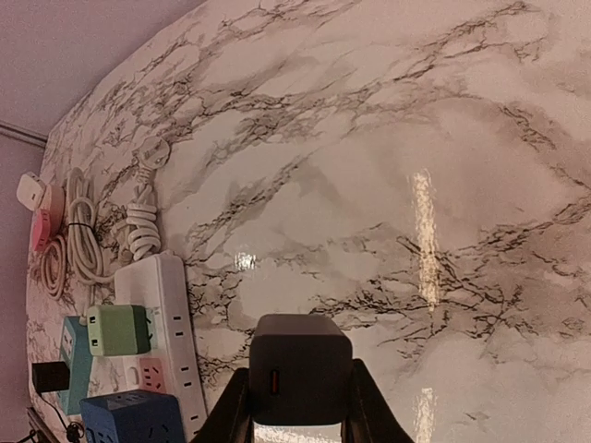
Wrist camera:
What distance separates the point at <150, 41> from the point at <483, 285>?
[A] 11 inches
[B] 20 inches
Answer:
[B] 20 inches
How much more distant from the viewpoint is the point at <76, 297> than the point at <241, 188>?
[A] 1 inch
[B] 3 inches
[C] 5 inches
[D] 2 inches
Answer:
[C] 5 inches
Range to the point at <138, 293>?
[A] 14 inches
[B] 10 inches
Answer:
[B] 10 inches
